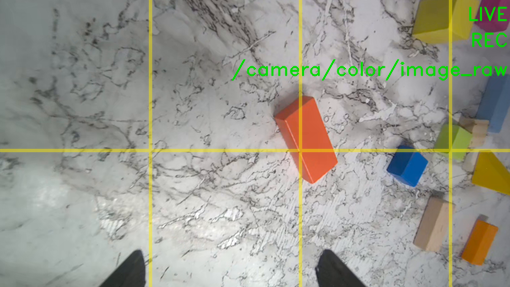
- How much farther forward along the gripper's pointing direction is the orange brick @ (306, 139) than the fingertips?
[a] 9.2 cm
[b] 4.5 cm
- a
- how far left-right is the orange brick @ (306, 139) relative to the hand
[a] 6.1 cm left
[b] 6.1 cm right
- b
